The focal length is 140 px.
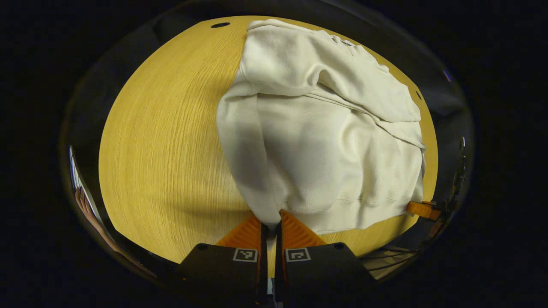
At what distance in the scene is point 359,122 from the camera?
165mm

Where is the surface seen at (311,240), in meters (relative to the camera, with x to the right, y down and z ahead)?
(0.031, 0.076, 0.087)

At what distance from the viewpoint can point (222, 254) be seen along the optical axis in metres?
0.058

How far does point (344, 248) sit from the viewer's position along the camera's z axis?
0.199ft

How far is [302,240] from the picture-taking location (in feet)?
0.290

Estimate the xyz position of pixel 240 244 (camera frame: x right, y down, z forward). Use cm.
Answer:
(-2.5, 7.5, 8.1)

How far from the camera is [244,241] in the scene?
0.086 m

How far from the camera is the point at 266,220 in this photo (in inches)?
5.04

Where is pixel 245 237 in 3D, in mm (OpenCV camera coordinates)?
(-22, 75, 92)

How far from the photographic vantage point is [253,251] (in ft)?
0.217

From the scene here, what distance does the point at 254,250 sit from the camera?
67 millimetres

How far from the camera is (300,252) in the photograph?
6.5 centimetres
